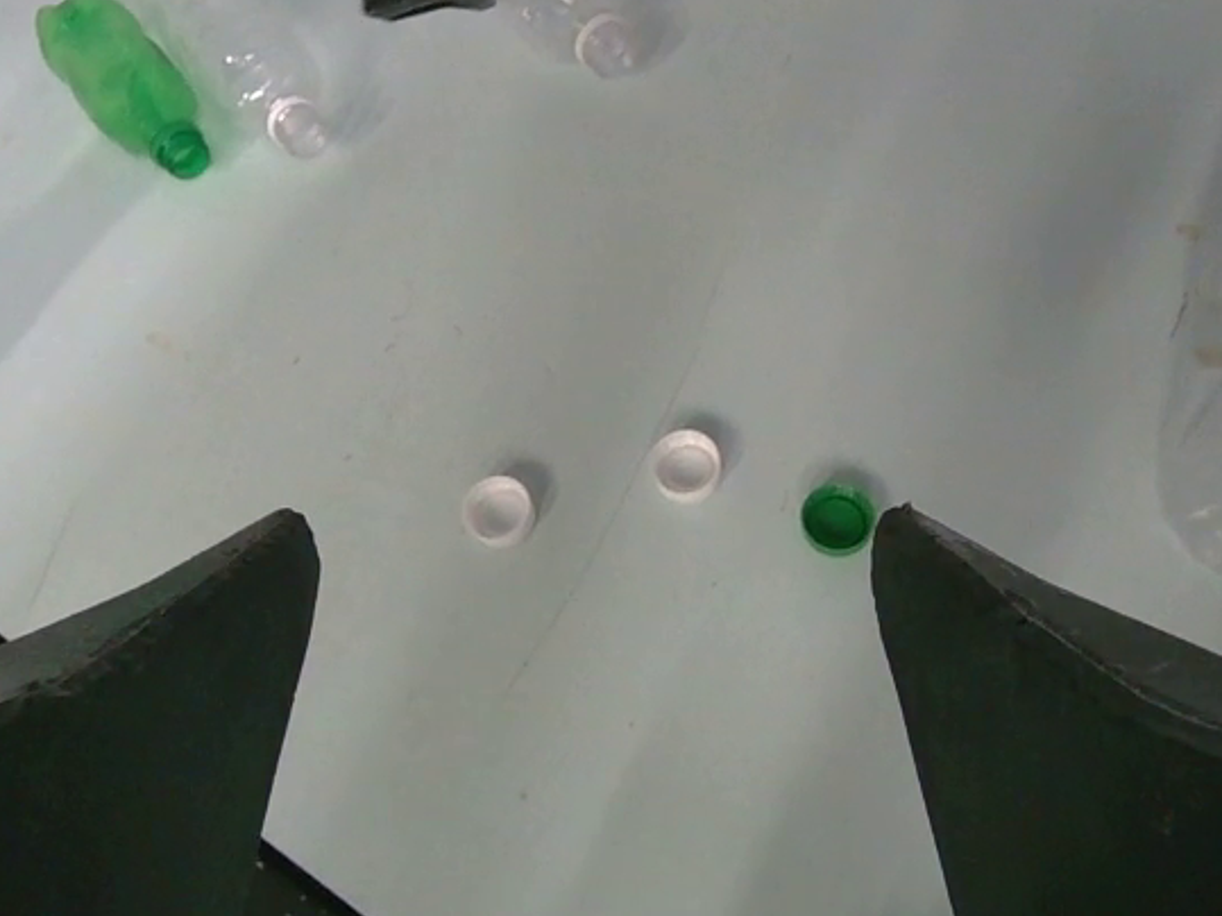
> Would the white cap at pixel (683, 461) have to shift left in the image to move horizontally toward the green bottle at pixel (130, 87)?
Yes
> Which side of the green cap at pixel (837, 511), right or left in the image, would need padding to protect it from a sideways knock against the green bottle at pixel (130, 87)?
Left
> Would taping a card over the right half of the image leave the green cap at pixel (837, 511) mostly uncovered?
No
